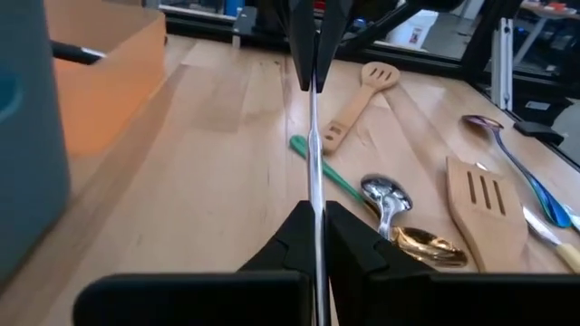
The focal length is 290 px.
Should an alarm that triggers when the gold spoon near [433, 250] is left of the gripper in the camera view stay silent?
Answer: Yes
Suppose the image is cut in two down the middle and only the right piece is saved. Is the gold spoon near [433, 250] in the saved piece?
Answer: Yes
